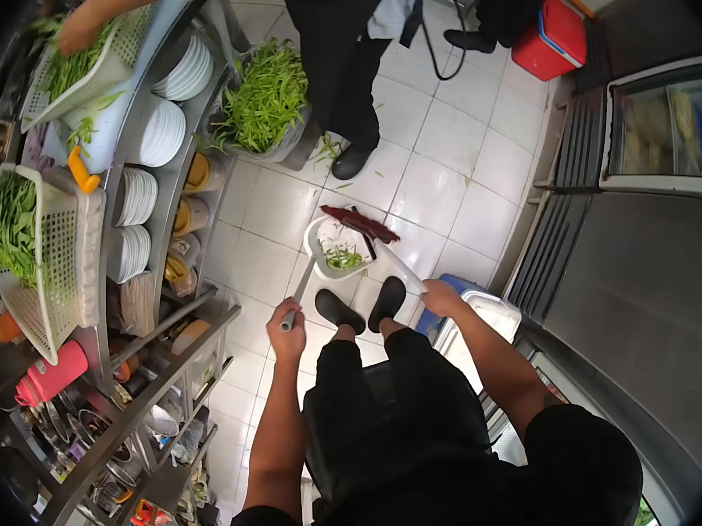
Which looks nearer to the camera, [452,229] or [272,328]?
[272,328]

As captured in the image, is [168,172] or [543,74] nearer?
[168,172]

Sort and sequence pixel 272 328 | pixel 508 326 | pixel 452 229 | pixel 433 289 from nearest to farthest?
pixel 272 328 → pixel 433 289 → pixel 508 326 → pixel 452 229

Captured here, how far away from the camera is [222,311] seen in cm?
130.8

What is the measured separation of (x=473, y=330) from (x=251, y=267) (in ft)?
3.622

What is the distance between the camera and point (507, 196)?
1.173 meters

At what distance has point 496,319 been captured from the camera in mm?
884

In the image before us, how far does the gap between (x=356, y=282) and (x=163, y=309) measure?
34.74 inches

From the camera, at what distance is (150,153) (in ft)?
1.752

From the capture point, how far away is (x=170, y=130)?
540 mm

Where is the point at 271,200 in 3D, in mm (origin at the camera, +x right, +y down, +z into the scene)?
(-367, -288, 1197)

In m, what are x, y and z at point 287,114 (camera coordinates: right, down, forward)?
(-0.170, -0.390, 0.627)

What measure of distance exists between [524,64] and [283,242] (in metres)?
1.633

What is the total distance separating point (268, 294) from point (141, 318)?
2.279 ft

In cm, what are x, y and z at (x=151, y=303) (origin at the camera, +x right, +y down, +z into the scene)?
(-65.7, 13.4, 70.8)

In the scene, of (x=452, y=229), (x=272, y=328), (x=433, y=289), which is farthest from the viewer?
(x=452, y=229)

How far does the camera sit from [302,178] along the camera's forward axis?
46.27 inches

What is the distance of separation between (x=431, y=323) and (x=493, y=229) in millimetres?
560

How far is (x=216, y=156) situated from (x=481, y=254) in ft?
4.089

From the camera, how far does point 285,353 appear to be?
1.581 feet

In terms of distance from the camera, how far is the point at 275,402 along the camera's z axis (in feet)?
1.426

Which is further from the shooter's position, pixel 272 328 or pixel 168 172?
pixel 168 172

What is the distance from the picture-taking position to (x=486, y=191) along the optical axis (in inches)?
46.29
